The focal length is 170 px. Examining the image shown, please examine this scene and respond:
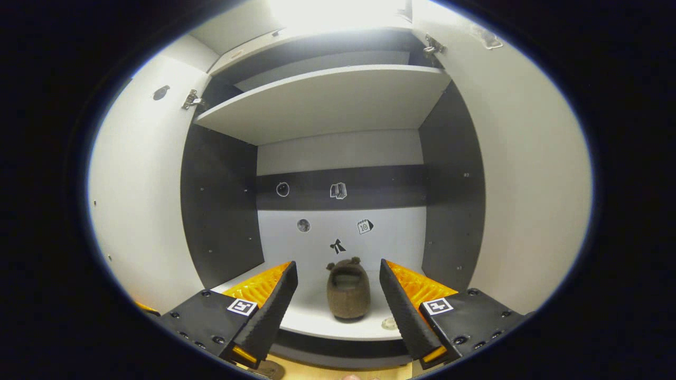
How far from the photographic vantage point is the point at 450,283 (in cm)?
20.5

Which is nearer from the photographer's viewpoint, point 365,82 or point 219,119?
point 365,82

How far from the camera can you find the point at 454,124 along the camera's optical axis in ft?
0.66

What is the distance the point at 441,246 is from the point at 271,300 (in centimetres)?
33.4

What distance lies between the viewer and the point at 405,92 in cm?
22.8

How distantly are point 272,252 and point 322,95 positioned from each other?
1.662 ft

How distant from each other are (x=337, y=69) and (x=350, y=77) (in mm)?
24

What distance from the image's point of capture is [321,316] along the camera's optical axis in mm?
232

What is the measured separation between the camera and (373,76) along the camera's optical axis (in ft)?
0.63

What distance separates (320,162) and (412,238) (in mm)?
347

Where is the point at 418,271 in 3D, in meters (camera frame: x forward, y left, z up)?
(0.394, -0.227, -0.250)

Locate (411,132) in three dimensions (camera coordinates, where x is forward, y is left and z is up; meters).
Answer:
(0.415, -0.205, 0.195)

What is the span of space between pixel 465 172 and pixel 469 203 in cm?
5.3

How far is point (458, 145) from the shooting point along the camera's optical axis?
8.08 inches

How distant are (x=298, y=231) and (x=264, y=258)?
183 mm

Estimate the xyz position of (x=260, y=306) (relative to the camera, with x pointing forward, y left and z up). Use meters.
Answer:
(0.068, 0.045, -0.074)

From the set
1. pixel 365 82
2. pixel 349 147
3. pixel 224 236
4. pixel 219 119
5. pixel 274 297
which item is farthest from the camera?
pixel 349 147

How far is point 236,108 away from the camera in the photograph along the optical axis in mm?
244

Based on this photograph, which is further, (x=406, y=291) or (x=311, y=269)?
(x=311, y=269)

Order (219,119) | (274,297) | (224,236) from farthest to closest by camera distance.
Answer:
1. (224,236)
2. (219,119)
3. (274,297)

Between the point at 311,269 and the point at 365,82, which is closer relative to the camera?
the point at 365,82

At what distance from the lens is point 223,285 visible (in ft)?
0.97

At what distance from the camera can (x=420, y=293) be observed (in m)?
0.08
